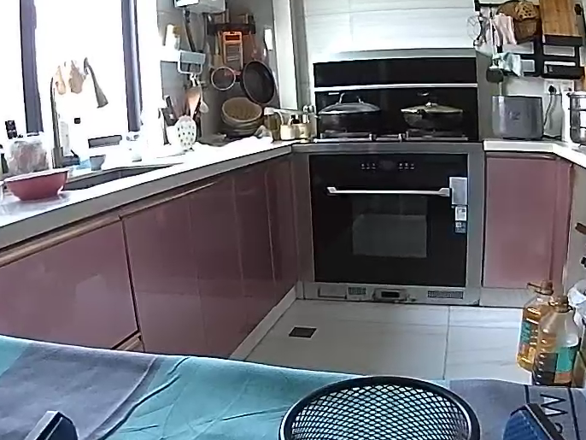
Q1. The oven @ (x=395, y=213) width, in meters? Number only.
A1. 0.81

